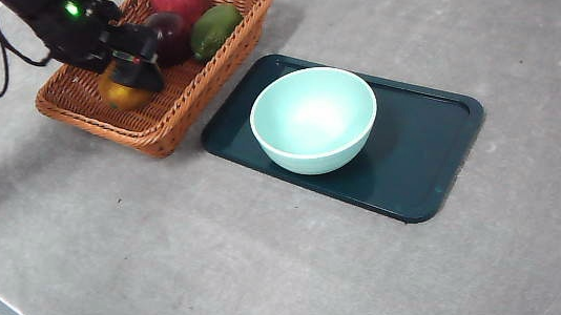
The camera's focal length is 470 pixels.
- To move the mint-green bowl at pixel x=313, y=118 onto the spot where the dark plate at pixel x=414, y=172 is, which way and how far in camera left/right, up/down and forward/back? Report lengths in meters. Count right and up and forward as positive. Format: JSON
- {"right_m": 0.089, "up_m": -0.064, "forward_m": -0.049}
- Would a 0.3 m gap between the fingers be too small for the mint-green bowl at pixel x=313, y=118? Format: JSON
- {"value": false}
